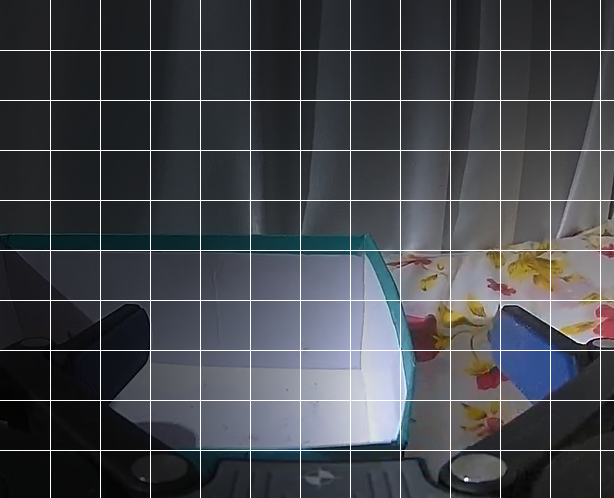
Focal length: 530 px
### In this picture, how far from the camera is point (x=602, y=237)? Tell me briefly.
The distance from the camera to point (x=602, y=237) is 574 mm.

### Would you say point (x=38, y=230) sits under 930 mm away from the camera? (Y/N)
Y

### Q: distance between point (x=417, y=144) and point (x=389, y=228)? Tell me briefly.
Point (x=389, y=228) lies at a distance from point (x=417, y=144) of about 93 mm.

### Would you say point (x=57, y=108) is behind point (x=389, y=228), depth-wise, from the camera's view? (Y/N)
N

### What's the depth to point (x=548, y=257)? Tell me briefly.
From where the picture was taken, point (x=548, y=257) is about 550 mm away.

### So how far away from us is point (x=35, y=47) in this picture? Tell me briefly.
The camera is separated from point (x=35, y=47) by 397 mm.

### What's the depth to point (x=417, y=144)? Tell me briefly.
Point (x=417, y=144) appears at a camera distance of 505 mm.

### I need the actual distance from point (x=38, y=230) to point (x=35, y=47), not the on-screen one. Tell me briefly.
The actual distance between point (x=38, y=230) and point (x=35, y=47) is close to 170 mm.

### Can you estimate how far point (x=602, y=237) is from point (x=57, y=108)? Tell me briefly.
The distance of point (x=57, y=108) from point (x=602, y=237) is about 598 mm.

